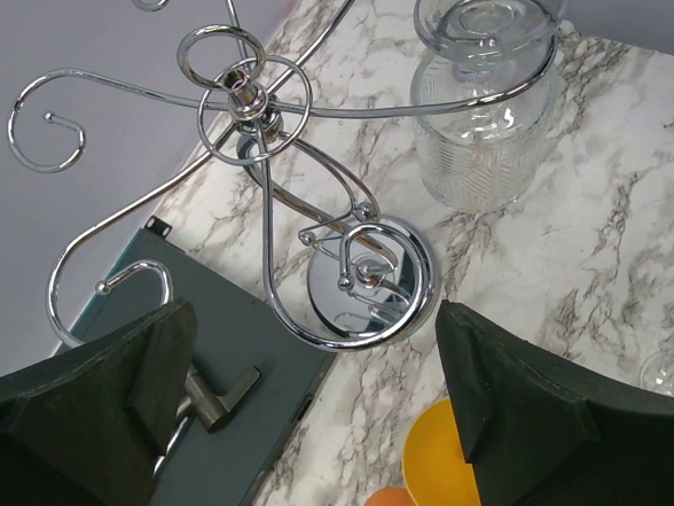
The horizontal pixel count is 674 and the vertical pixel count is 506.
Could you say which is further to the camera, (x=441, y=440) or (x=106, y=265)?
(x=106, y=265)

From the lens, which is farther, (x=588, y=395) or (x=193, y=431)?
(x=193, y=431)

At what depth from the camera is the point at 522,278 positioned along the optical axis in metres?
0.466

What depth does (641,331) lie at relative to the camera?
424 mm

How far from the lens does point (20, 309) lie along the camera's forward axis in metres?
0.519

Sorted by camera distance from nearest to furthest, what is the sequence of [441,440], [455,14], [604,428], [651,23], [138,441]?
1. [604,428]
2. [138,441]
3. [455,14]
4. [441,440]
5. [651,23]

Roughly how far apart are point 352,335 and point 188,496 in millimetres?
226

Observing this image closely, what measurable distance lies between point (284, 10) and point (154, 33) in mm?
229

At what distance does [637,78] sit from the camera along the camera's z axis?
0.501 m

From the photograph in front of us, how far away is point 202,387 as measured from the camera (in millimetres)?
442

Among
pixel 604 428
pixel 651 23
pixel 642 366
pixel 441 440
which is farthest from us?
pixel 651 23

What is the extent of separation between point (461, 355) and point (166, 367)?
8.1 cm

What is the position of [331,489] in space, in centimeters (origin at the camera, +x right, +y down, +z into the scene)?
(-0.5, 23.7, 44.7)

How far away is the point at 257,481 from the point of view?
17.17 inches

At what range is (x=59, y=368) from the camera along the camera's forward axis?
8.7 centimetres

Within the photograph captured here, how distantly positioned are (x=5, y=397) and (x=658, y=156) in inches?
22.58

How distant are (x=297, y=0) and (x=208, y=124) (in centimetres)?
23.4

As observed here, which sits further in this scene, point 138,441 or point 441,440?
point 441,440

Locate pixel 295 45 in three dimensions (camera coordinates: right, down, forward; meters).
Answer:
(-0.060, -0.297, 0.640)

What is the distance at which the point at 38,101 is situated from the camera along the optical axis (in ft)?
1.442

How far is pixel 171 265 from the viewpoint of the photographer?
523 millimetres

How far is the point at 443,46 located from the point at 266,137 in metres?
0.088

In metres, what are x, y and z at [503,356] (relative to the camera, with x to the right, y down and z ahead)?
(0.035, 0.022, 0.094)
